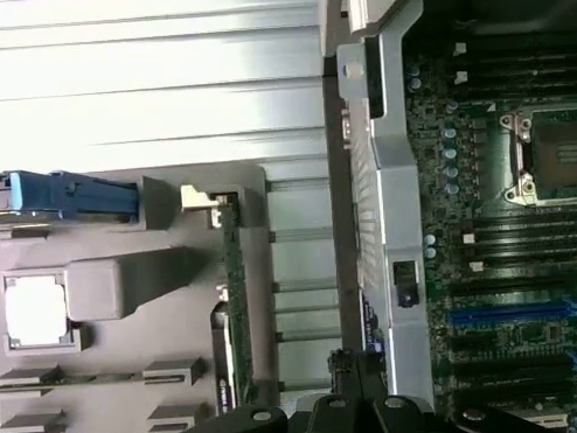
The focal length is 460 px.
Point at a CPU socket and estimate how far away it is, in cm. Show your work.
Position in the image: (567, 147)
Endpoints: (561, 105), (568, 203)
Span in pixels = √((568 − 561)² + (203 − 105)²) = 98 px
Physical span ≈ 7.4 cm
Depth = focal length × physical span ÷ span in pixels = 460 × 7.4 ÷ 98 = 34.7 cm
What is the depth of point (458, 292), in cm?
34.4
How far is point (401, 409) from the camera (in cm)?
10.8
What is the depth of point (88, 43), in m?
0.36
